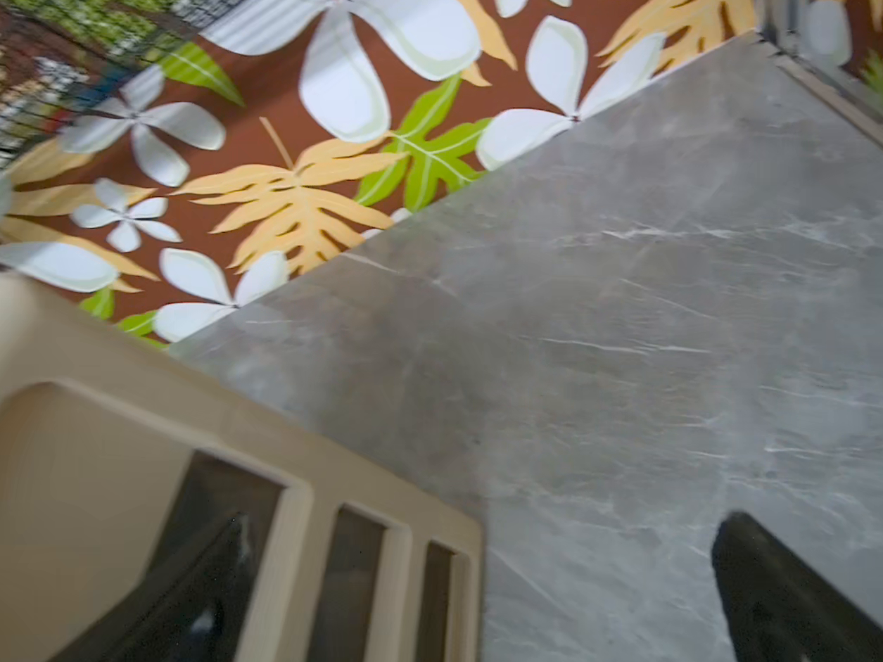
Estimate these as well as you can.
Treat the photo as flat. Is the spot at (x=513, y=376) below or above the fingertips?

Above.

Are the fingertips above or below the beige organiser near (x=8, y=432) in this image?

Below.

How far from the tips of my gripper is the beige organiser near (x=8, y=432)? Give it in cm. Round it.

12 centimetres.

